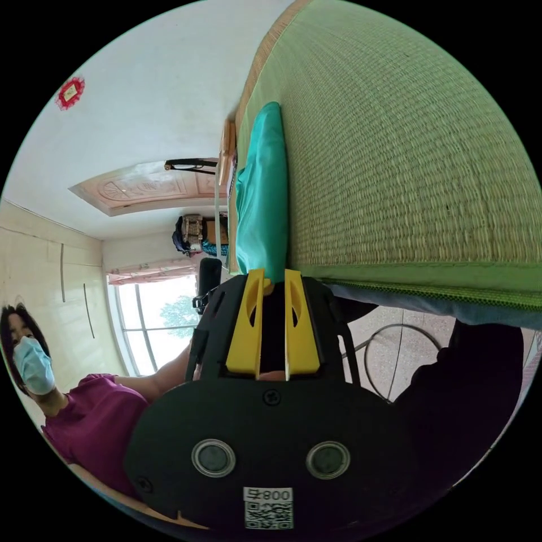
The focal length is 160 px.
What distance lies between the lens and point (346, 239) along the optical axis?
0.529 feet

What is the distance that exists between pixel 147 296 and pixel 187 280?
1260 mm

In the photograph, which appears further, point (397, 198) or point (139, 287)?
point (139, 287)

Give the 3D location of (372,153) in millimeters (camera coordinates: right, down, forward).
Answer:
(97, -118, 109)

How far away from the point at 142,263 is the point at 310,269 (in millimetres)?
4311

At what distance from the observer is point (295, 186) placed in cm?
25.4

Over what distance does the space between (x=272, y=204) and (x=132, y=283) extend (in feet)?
14.46

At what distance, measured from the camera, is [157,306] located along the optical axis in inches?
137.54

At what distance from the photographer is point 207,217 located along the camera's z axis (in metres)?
2.98

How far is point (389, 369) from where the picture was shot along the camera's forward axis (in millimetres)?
669

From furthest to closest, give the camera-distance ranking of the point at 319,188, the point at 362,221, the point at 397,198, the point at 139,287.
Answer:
1. the point at 139,287
2. the point at 319,188
3. the point at 362,221
4. the point at 397,198

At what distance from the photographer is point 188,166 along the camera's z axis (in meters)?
1.35

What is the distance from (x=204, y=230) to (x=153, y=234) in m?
1.55

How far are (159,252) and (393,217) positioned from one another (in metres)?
4.23

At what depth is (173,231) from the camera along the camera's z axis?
322.2cm

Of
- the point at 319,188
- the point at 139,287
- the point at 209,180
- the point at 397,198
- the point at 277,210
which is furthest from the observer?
the point at 139,287

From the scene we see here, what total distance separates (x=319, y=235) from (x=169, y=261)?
4019 millimetres

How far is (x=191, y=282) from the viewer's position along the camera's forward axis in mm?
3707

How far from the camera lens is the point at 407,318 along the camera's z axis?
1.917 feet

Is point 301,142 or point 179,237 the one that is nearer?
point 301,142

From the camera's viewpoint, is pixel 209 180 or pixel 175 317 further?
pixel 175 317

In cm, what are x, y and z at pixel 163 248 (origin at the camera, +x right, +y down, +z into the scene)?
(-262.7, -63.5, 322.8)

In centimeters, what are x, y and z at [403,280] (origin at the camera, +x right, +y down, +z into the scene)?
(10.3, 0.5, 10.0)
